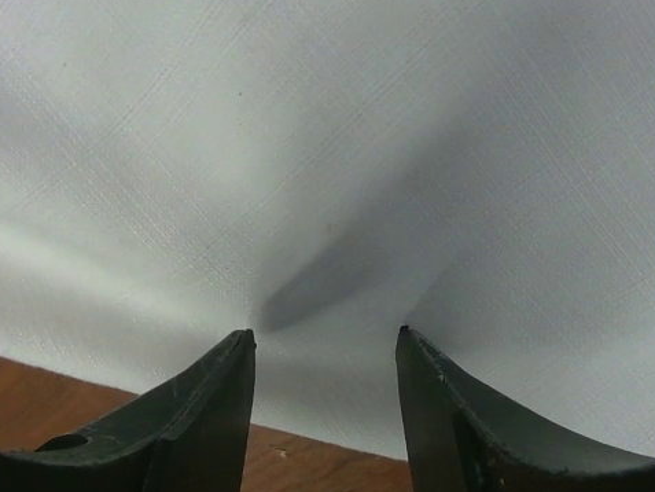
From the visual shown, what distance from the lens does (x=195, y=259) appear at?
150 millimetres

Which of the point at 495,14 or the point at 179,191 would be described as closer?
the point at 495,14

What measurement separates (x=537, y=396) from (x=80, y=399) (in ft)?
0.490

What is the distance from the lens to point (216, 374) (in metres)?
0.106

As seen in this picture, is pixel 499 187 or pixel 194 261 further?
pixel 194 261

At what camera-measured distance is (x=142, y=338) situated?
0.541 feet

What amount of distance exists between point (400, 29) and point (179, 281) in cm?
8.8

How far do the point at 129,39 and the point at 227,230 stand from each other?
5.1 cm

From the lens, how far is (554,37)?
0.364 feet

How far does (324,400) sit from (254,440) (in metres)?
0.033

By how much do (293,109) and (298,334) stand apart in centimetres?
6.3

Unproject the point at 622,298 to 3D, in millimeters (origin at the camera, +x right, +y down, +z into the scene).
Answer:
(73, 13, 131)

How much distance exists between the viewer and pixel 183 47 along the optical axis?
0.415 feet

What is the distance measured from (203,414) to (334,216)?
6.3 cm

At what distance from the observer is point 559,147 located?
12.0cm

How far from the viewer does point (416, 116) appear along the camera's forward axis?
123 mm

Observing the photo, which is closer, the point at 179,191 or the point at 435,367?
the point at 435,367

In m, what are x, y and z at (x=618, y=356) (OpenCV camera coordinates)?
(0.076, 0.029, 0.138)

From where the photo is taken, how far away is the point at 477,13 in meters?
0.112

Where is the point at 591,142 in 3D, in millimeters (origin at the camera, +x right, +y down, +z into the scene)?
(57, -22, 118)

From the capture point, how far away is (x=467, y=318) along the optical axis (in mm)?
142
